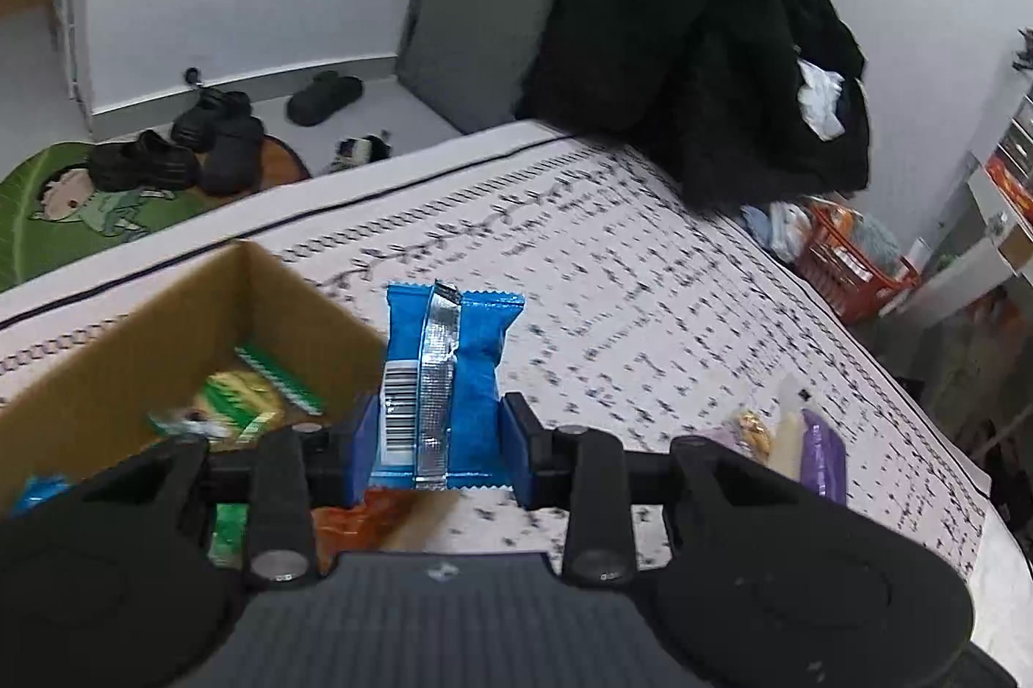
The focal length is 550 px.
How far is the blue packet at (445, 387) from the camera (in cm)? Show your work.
Actual size ≈ 3.1 cm
Endpoints: (382, 382), (497, 391)
Apparent size = √((497 - 382)² + (391 - 382)²) = 115 px
Depth = focal length × actual size / apparent size = 550 × 3.1 / 115 = 14.8 cm
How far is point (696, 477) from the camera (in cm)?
8.0
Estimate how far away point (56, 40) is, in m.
1.431
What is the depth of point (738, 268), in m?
0.501
